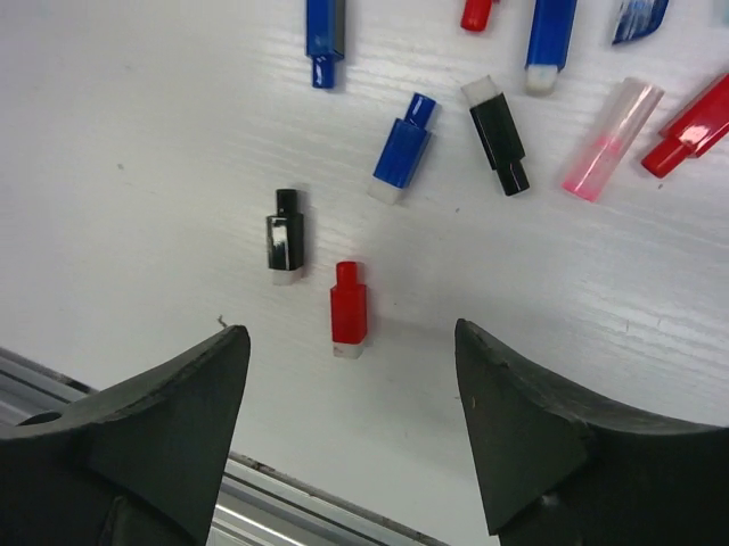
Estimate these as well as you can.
The length of the dark blue cap at <408, 137> is about 3.2 centimeters.
The physical width of the red cap at <350, 292> comes out to 1.5 centimeters.
From one end to the other, the red cap at <350, 292> is roughly 3.4 centimeters.
The pink cap at <629, 107> measures 1.3 centimeters across.
From the camera's viewpoint, the closer of the red cap at <350, 292> and the pink cap at <629, 107> is the pink cap.
The span of the dark blue cap at <408, 137> from edge to edge is 1.3 centimeters.
From where the picture was taken, the dark blue cap at <408, 137> is about 16.0 centimeters away.
